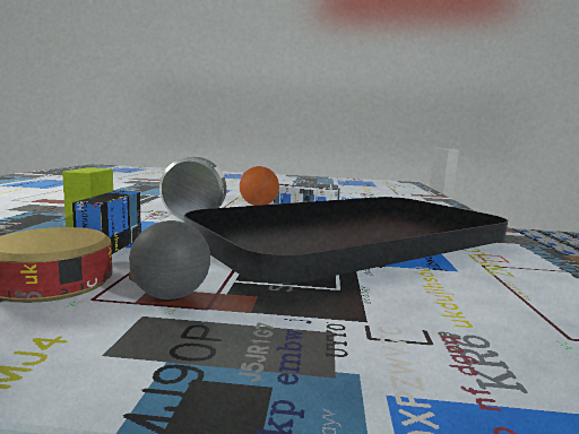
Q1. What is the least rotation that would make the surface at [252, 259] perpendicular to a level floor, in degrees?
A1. 0

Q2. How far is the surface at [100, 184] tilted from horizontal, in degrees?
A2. 90

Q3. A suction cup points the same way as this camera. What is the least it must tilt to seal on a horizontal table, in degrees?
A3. 78

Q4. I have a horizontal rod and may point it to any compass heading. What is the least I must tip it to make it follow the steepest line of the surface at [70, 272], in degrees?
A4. 90

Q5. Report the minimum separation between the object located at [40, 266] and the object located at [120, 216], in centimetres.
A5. 1.6

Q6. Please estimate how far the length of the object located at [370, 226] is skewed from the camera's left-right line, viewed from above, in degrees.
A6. 34

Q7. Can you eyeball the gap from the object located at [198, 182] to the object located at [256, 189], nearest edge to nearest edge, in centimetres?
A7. 8.2

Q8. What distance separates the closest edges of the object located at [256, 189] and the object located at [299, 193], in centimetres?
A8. 0.8

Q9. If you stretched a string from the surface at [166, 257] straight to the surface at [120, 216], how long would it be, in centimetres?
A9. 16.2

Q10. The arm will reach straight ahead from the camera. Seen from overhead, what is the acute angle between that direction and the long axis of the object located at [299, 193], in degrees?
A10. 74

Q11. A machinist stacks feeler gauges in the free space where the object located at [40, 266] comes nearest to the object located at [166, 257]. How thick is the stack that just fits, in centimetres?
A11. 2.8

